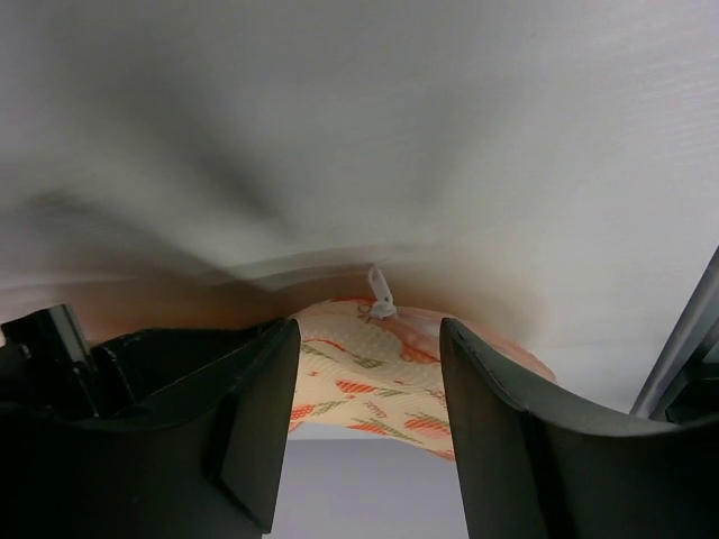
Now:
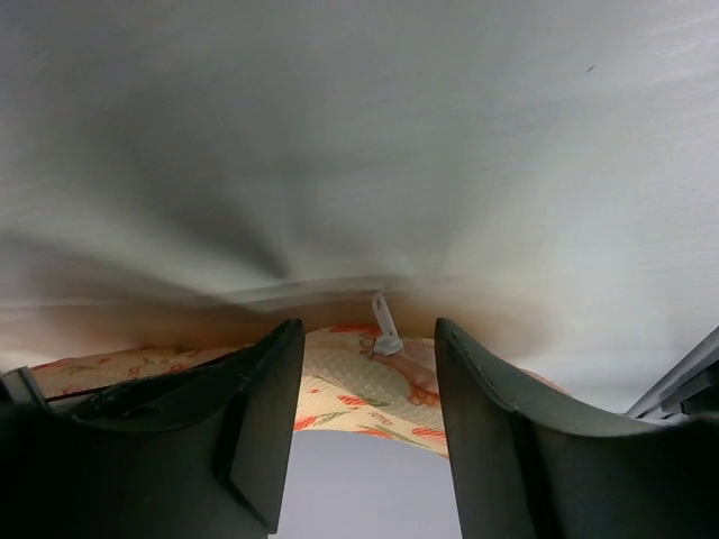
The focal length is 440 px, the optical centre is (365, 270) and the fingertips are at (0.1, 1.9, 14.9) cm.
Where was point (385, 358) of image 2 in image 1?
[380, 321]
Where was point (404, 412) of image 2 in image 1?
[397, 371]
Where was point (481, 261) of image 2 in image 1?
[466, 230]
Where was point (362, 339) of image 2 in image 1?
[359, 306]
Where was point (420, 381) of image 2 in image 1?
[411, 340]
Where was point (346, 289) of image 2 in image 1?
[344, 262]
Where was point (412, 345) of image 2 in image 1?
[405, 312]
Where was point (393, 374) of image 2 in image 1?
[387, 334]
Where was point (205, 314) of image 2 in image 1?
[214, 292]
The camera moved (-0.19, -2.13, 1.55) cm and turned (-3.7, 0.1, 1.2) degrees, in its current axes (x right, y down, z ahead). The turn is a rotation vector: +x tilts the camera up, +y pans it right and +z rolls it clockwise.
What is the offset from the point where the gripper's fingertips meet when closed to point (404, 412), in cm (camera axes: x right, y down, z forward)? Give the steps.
Same point in image 1: (397, 371)
Lens distortion: small
Without the rotation = (397, 371) rotated by (3.7, -0.1, -1.2) degrees = (398, 341)
Shift in y = 341 - 412 = -71 px
Pixels from centre = 341 - 270 = 71 px
Depth = (focal length × move down - pixels from centre × move ahead) / shift = (440 × (-2.13) - 71 × 1.55) / (-71) = (-937.2 - 110.05) / (-71) = -1047.25 / (-71) = 14.8 cm
Right of the camera = (x - centre x) × depth / focal length = (404 - 365) × 14.8 / 440 = 1.3 cm
Down from the camera = (y - centre y) × depth / focal length = (412 - 270) × 14.8 / 440 = 4.8 cm
From the fingertips = (right, down, depth) - fingertips = (1.3, 4.8, 14.8) - (0.1, 1.9, 14.9) = (1.2, 2.9, -0.1) cm
If I closed now, would that point be between the fingertips? maybe
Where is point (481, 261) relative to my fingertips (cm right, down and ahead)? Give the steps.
Same point in image 1: (466, 230)
Lens distortion: small
Without the rotation = (466, 230) rotated by (3.7, -0.1, -1.2) degrees = (465, 199)
Shift in y = 199 - 261 = -62 px
Pixels from centre = 199 - 270 = -71 px
Depth = (focal length × move down - pixels from centre × move ahead) / shift = (440 × (-2.13) - (-71) × 1.55) / (-62) = (-937.2 - (-110.05)) / (-62) = -827.15 / (-62) = 13.3 cm
Right of the camera = (x - centre x) × depth / focal length = (481 - 365) × 13.3 / 440 = 3.5 cm
Down from the camera = (y - centre y) × depth / focal length = (261 - 270) × 13.3 / 440 = -0.3 cm
From the fingertips = (right, down, depth) - fingertips = (3.5, -0.3, 13.3) - (0.1, 1.9, 14.9) = (3.4, -2.2, -1.6) cm
If I closed now, would that point be between the fingertips? no
